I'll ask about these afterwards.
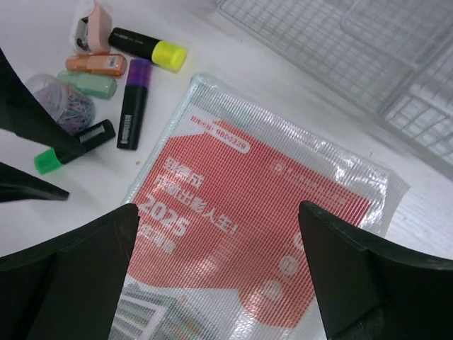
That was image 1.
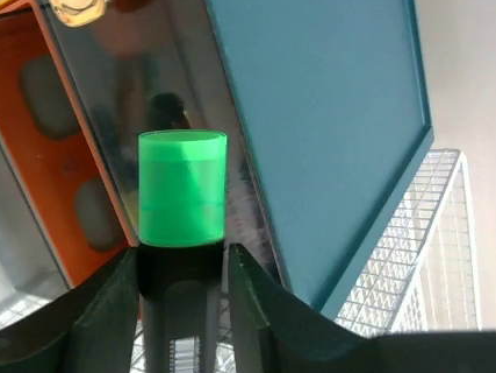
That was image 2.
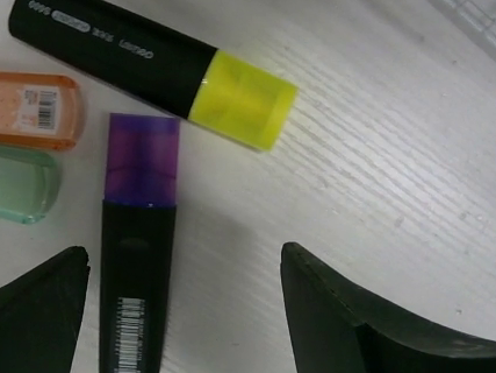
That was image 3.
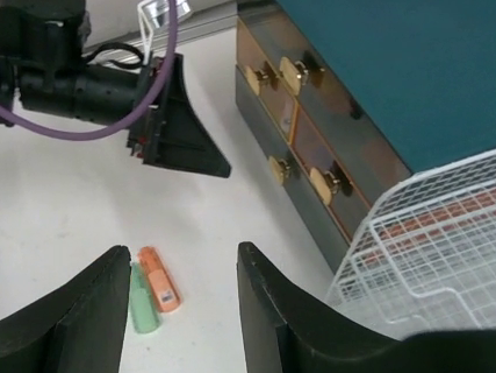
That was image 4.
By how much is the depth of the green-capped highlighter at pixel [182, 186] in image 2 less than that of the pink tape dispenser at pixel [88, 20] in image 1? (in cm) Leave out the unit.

20.6

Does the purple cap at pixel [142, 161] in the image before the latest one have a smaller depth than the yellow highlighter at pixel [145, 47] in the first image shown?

Yep.

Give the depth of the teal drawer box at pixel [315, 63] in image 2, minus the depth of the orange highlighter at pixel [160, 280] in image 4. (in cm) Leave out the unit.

-33.2

